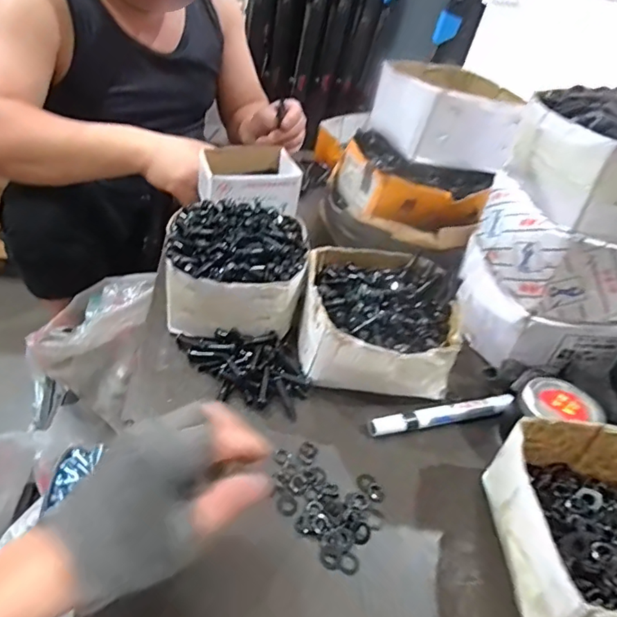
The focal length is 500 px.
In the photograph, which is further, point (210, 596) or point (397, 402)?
point (397, 402)

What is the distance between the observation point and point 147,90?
839mm

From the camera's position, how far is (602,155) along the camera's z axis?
40.6 centimetres

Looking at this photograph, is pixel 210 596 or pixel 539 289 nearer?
pixel 210 596

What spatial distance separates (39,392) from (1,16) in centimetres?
81.3

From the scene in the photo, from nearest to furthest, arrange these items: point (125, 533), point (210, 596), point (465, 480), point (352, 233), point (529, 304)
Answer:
point (125, 533) < point (210, 596) < point (465, 480) < point (529, 304) < point (352, 233)

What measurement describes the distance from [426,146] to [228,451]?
0.418 m

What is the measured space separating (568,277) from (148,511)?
387 mm

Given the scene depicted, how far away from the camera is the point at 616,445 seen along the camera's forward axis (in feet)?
1.372

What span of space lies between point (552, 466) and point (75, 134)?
25.43 inches

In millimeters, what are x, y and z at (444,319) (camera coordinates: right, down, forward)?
(128, 9, 511)

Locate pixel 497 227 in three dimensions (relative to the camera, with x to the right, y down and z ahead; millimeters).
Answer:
(180, -81, 517)

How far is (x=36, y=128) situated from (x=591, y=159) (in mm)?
612

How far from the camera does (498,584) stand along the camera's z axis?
388mm

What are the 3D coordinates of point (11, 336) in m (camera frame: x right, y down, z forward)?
(-0.822, 0.078, 1.283)

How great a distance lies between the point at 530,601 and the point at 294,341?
0.924 feet

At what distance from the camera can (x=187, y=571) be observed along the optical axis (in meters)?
0.346

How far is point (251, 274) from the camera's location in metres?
0.471

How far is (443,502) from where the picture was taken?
0.429 m

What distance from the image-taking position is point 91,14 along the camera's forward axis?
0.749 metres

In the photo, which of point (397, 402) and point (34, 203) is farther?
point (34, 203)

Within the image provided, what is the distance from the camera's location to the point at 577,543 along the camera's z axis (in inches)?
15.15

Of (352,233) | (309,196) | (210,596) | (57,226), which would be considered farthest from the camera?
(309,196)
